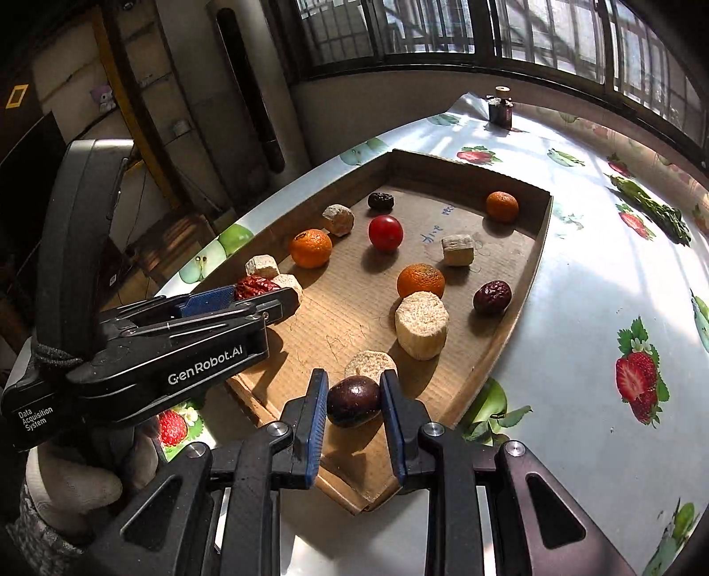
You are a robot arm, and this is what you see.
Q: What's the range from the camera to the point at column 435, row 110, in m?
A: 1.082 metres
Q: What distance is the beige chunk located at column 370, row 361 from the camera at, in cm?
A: 13.7 centimetres
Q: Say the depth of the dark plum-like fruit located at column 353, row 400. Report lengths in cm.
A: 10.8 centimetres
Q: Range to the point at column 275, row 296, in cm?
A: 16.0 centimetres
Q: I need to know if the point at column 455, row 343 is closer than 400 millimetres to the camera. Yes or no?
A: Yes
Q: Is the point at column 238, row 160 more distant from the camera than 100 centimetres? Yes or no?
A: Yes
